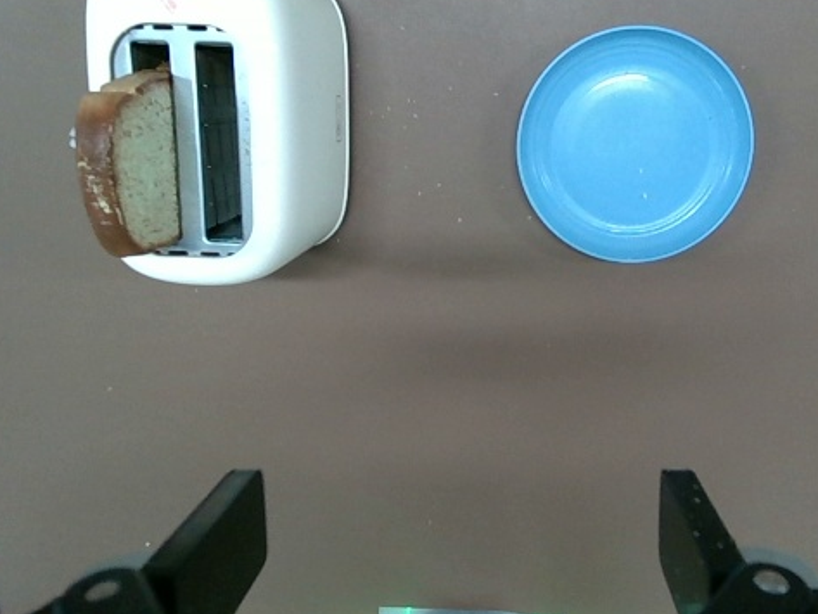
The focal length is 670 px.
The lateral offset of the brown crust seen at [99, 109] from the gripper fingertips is 22 cm to the left.
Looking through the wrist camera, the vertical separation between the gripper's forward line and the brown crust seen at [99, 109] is 11 cm up.
